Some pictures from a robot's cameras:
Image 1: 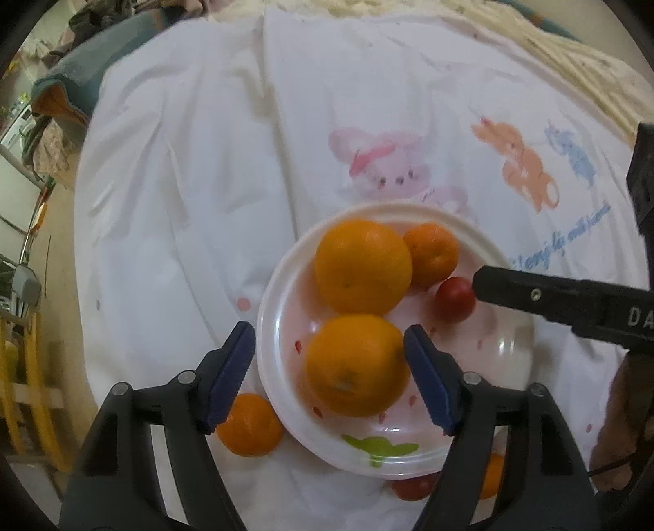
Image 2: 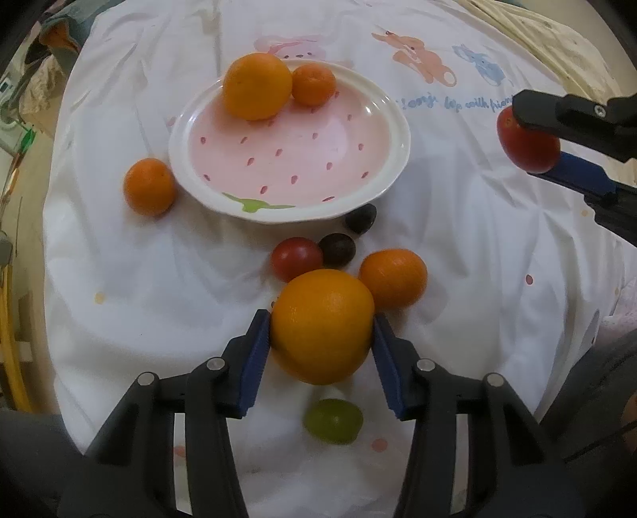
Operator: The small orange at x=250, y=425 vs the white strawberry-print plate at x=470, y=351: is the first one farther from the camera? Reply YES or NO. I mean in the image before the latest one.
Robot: NO
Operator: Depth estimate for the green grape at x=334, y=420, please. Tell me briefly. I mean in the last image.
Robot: 11.6 centimeters, roughly.
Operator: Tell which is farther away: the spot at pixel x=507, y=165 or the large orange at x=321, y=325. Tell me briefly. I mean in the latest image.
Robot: That's the spot at pixel x=507, y=165.
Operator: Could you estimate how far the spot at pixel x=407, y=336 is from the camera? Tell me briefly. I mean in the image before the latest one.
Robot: 11.2 centimeters or so.
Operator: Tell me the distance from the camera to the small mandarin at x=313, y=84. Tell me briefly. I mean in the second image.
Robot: The depth is 18.3 centimeters.
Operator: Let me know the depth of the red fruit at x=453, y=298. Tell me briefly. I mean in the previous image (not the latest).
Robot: That's 15.0 centimeters.
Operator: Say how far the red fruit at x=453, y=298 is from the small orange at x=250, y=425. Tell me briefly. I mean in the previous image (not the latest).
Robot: Roughly 14.8 centimeters in a straight line.
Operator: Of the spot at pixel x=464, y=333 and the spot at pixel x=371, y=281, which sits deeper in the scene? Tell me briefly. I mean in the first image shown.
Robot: That's the spot at pixel x=464, y=333.
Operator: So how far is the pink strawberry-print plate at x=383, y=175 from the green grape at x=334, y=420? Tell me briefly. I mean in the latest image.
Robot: Roughly 16.2 centimeters.
